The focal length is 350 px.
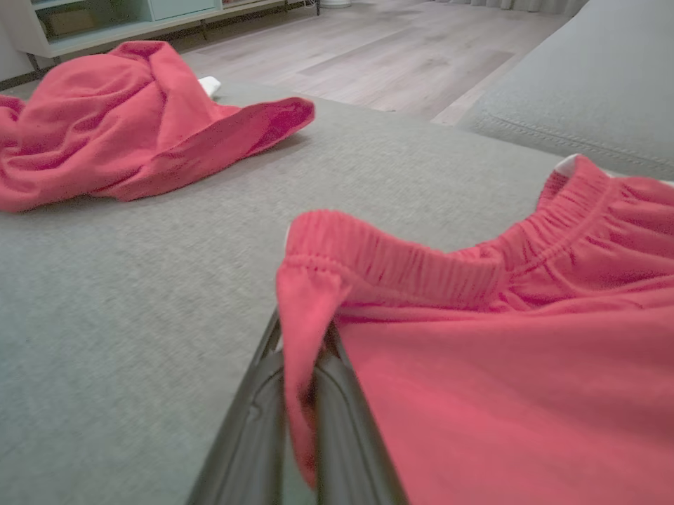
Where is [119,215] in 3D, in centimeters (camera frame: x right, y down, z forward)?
(-12.6, -2.2, 19.1)

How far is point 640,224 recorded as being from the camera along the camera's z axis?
157 mm

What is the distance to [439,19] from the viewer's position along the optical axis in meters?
2.583

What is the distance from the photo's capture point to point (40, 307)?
14.4 cm

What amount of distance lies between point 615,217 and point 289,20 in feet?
9.502

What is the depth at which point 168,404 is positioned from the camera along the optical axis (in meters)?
0.113

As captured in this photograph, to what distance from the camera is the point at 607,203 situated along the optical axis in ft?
0.533

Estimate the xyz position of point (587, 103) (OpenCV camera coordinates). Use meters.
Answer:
(0.276, -0.164, 0.422)

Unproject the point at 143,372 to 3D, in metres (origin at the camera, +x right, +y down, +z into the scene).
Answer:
(-0.074, 0.046, 0.121)

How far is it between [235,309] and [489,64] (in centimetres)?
199.9

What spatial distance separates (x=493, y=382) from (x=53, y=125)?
26.6cm

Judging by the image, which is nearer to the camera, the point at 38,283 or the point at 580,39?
the point at 38,283

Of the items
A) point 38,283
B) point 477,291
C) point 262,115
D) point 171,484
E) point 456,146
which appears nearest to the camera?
point 171,484

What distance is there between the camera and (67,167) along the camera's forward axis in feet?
0.599

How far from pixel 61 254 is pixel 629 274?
0.259 meters

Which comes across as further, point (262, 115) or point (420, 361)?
point (262, 115)

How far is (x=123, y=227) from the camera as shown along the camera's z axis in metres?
0.183

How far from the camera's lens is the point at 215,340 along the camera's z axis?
0.430 feet

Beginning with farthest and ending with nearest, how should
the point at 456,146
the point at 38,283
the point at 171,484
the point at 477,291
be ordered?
the point at 456,146
the point at 38,283
the point at 477,291
the point at 171,484

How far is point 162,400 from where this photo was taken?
11.4 centimetres

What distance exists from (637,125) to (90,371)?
0.517 metres

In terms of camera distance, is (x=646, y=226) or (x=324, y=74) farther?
(x=324, y=74)

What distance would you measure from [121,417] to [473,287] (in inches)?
5.30
